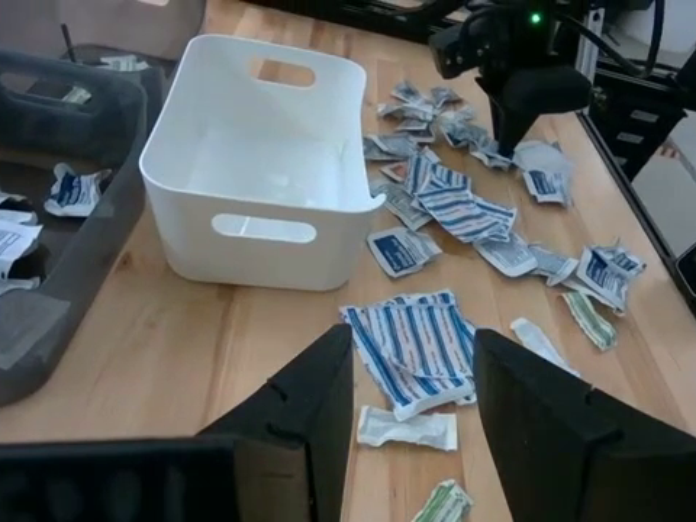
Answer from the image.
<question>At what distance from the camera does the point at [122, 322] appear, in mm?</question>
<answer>277 millimeters</answer>
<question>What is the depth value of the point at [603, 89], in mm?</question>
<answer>690 millimeters</answer>
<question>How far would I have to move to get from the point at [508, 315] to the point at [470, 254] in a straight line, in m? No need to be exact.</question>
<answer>0.06 meters</answer>
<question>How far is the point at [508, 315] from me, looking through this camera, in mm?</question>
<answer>341 millimeters</answer>
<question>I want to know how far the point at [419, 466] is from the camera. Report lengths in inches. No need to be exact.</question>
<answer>10 inches</answer>
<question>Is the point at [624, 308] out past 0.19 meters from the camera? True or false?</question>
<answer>true</answer>
